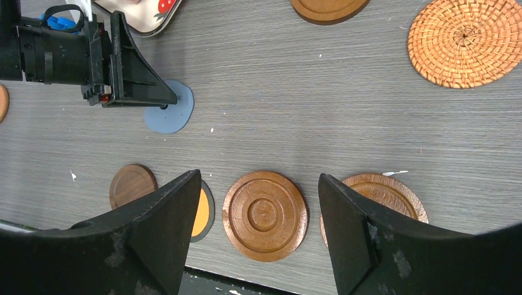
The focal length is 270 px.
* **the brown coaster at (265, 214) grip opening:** 10.8 centimeters
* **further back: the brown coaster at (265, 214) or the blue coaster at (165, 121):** the blue coaster
